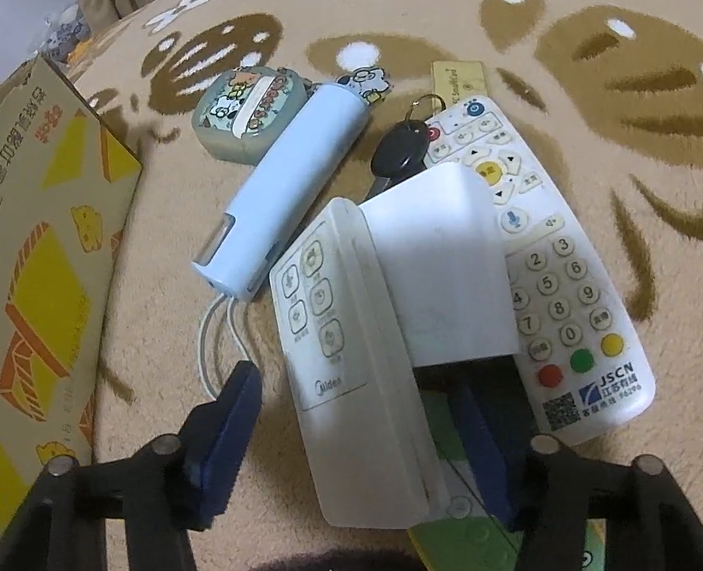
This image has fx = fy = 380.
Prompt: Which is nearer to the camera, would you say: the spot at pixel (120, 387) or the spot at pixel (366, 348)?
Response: spot at pixel (366, 348)

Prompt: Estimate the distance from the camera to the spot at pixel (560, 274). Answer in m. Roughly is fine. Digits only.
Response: 0.11

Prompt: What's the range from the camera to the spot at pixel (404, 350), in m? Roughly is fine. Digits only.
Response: 0.11

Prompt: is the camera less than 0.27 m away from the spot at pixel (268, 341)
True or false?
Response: true

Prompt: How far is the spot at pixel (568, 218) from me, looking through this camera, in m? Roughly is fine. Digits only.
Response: 0.12

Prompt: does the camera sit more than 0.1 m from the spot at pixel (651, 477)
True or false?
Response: false

